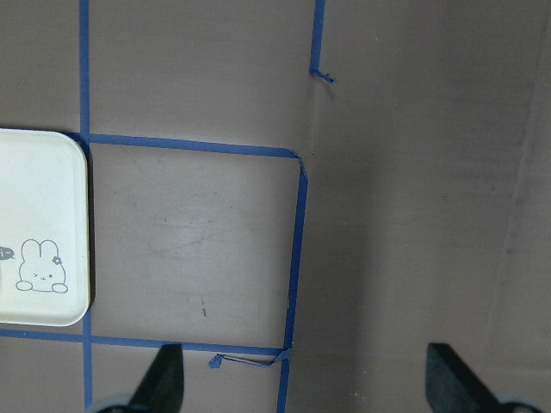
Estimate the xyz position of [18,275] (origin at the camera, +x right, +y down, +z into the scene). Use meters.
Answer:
(-0.300, 0.078, 0.461)

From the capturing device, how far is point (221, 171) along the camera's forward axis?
44.2 centimetres

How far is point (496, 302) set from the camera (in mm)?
474

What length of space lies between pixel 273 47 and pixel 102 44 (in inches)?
6.98

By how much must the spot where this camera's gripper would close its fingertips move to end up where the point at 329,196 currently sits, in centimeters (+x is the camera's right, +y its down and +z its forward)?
(4.5, -7.0, 28.7)

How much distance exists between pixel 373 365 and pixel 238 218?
245mm

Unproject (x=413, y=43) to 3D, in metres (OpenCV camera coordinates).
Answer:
(0.142, -0.172, 0.416)

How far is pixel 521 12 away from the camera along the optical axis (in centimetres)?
41.1

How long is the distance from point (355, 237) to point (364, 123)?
128 millimetres

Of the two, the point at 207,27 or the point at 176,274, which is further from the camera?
the point at 176,274

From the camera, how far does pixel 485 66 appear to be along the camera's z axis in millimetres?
421

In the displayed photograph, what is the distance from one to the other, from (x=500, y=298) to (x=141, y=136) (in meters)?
0.453

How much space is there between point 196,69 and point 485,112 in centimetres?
31.2

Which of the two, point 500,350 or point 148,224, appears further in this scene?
point 500,350

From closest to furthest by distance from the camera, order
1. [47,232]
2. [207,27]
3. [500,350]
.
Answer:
[207,27]
[47,232]
[500,350]

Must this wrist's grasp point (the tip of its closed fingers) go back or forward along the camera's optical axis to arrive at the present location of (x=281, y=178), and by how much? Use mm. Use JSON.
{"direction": "forward", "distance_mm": 283}

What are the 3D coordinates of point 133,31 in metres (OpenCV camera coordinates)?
(-0.150, -0.183, 0.412)

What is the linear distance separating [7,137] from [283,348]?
39.2 cm

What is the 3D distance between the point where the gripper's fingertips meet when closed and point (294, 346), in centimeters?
34.2

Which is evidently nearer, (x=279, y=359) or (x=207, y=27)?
(x=207, y=27)

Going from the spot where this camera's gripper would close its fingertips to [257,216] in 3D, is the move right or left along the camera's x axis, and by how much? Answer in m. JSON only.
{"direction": "left", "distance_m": 0.035}

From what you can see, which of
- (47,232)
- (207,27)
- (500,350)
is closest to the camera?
(207,27)

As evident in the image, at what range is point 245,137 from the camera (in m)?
0.434

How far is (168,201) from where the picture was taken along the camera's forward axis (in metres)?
0.448

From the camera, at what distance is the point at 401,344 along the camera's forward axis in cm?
48.4

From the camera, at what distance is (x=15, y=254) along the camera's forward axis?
17.97 inches

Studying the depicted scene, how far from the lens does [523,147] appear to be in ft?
1.438
